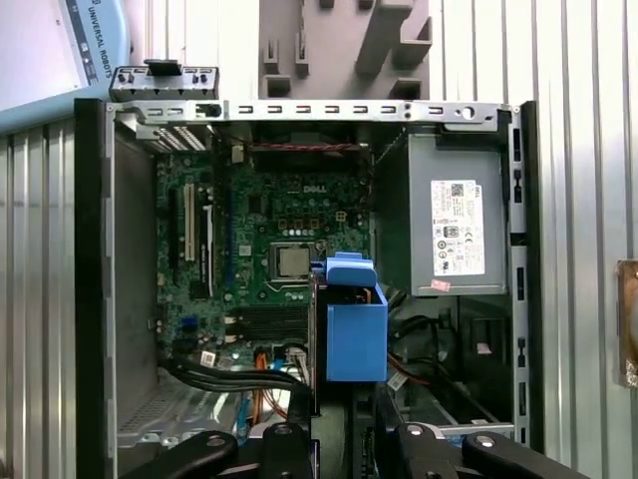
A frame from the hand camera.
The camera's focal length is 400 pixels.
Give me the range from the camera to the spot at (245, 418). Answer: ~394mm.
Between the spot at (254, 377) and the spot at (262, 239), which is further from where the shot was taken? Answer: The spot at (262, 239).
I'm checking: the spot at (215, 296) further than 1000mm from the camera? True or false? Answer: False.
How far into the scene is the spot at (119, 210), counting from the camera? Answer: ~354mm.
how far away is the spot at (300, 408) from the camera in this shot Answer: ~132mm.
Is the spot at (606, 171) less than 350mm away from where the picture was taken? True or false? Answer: False.
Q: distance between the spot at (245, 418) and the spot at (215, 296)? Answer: ~134mm.
